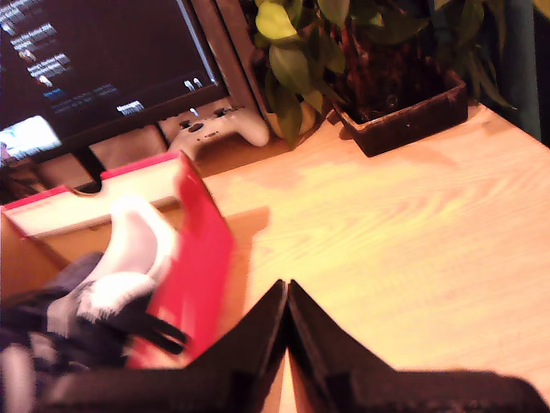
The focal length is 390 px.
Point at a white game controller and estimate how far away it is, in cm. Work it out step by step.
Location: (215, 129)
Opposite edges: (171, 143), (266, 124)
Size in pixels = sqrt((266 - 171)**2 + (143 - 124)**2) = 97 px
True size ~ 14.8 cm
Depth = focal length * true size / size in pixels = 390 * 14.8 / 97 = 59.5 cm
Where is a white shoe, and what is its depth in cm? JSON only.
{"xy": [129, 249], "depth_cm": 29.5}
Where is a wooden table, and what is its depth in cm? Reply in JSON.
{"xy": [412, 232], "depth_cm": 33.4}
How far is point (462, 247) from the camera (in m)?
0.304
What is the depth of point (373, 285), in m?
0.306
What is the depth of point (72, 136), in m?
0.471
